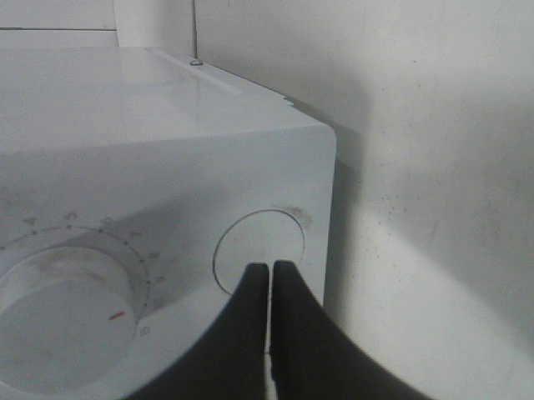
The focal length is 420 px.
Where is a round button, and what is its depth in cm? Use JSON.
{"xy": [265, 237], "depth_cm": 14.6}
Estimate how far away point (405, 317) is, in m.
0.15
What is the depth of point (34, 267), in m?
0.11
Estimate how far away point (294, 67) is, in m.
0.20
